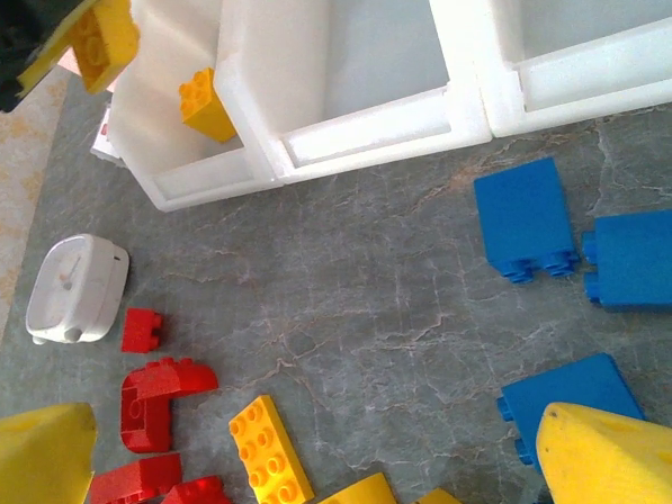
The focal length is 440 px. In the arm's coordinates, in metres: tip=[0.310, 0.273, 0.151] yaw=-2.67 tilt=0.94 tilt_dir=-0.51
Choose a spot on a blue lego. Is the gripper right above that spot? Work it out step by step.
Blue lego: pixel (520, 200)
Spot straight below the gripper: (498, 404)
Error right in the image ≈ 0.026 m
Error up in the image ≈ 0.080 m
Image right, in the arm's axes = (cos(yaw), sin(yaw)) = (cos(-2.67), sin(-2.67)) = (-0.891, -0.454)
Image up, in the arm's axes = (-sin(yaw), cos(yaw)) = (0.454, -0.891)
Move = error right * image right + error up * image up = 0.026 * (-0.891, -0.454) + 0.080 * (0.454, -0.891) = (0.013, -0.083) m
Goal = tip + move = (0.310, 0.273) + (0.013, -0.083) = (0.323, 0.190) m
Distance to move = sqrt(0.013^2 + (-0.083)^2) = 0.084 m
Lined up (within 0.02 m)? 0.084 >= 0.02, so no
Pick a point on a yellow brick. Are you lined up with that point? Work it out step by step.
Yellow brick: pixel (278, 479)
Spot straight below the gripper: (498, 404)
Error right in the image ≈ -0.121 m
Error up in the image ≈ -0.043 m
Image right, in the arm's axes = (cos(yaw), sin(yaw)) = (cos(-2.67), sin(-2.67)) = (-0.891, -0.454)
Image up, in the arm's axes = (-sin(yaw), cos(yaw)) = (0.454, -0.891)
Move = error right * image right + error up * image up = -0.121 * (-0.891, -0.454) + (-0.043) * (0.454, -0.891) = (0.088, 0.093) m
Goal = tip + move = (0.310, 0.273) + (0.088, 0.093) = (0.398, 0.366) m
Distance to move = sqrt(0.088^2 + 0.093^2) = 0.128 m
Lined up (within 0.02 m)? 0.128 >= 0.02, so no
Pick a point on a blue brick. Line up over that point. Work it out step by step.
Blue brick: pixel (628, 246)
Spot straight below the gripper: (498, 404)
Error right in the image ≈ 0.059 m
Error up in the image ≈ 0.054 m
Image right, in the arm's axes = (cos(yaw), sin(yaw)) = (cos(-2.67), sin(-2.67)) = (-0.891, -0.454)
Image up, in the arm's axes = (-sin(yaw), cos(yaw)) = (0.454, -0.891)
Move = error right * image right + error up * image up = 0.059 * (-0.891, -0.454) + 0.054 * (0.454, -0.891) = (-0.028, -0.075) m
Goal = tip + move = (0.310, 0.273) + (-0.028, -0.075) = (0.282, 0.198) m
Distance to move = sqrt((-0.028)^2 + (-0.075)^2) = 0.080 m
Already lined up (within 0.02 m)? 0.080 >= 0.02, so no
